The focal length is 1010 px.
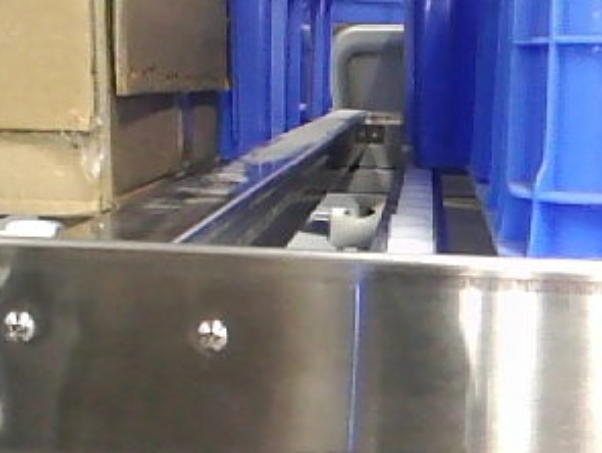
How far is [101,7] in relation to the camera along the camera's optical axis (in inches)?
18.49

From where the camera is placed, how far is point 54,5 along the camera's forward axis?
1.512 ft

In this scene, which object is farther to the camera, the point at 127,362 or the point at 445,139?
the point at 445,139

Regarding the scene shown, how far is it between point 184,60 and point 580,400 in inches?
15.07

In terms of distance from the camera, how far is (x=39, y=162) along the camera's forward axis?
47.7 centimetres

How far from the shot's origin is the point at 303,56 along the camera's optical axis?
906 millimetres

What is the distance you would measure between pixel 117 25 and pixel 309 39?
0.48 m

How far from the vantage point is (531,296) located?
286 millimetres

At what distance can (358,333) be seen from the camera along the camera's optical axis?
0.969 ft

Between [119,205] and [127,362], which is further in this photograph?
[119,205]

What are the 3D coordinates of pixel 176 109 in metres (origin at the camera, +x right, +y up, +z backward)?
(-0.071, 0.068, -0.602)

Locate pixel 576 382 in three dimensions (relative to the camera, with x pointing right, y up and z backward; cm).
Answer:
(8.1, -4.6, -28.9)

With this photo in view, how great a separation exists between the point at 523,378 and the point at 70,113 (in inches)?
10.32

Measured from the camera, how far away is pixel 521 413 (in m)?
0.29

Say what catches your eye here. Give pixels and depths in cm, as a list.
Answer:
- beam [411,362]: 29.4 cm

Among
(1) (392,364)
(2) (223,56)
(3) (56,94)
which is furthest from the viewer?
(2) (223,56)

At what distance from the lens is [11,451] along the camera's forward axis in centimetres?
31.4

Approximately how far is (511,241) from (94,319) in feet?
0.49
